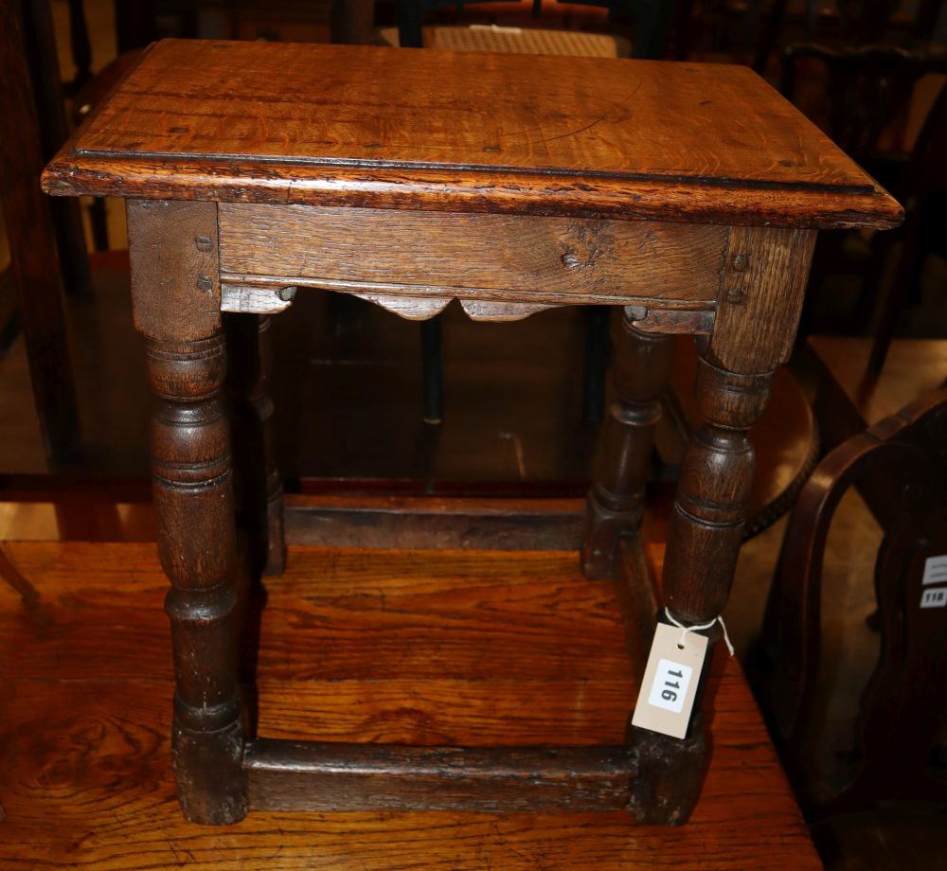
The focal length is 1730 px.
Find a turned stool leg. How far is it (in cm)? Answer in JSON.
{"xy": [194, 494], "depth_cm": 107.3}
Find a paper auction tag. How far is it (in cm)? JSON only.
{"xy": [670, 682], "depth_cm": 113.6}
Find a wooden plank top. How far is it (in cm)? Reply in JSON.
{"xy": [468, 139], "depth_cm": 102.5}
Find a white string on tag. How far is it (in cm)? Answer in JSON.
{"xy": [697, 628], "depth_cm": 114.3}
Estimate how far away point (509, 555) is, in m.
1.480
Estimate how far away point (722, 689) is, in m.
1.347
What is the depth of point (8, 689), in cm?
129.1
